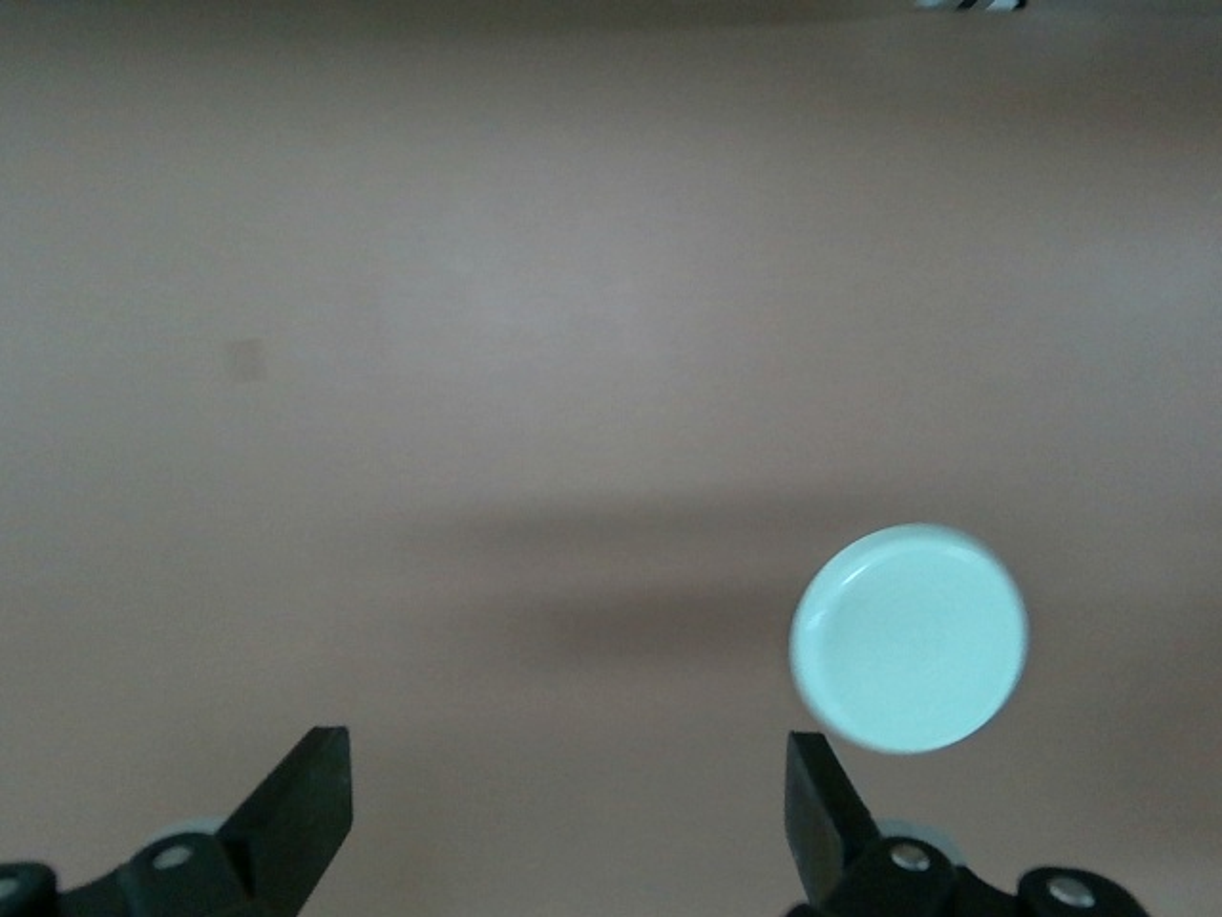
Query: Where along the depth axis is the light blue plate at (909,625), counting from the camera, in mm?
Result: I'd estimate 560 millimeters.
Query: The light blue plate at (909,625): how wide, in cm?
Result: roughly 17.7 centimeters
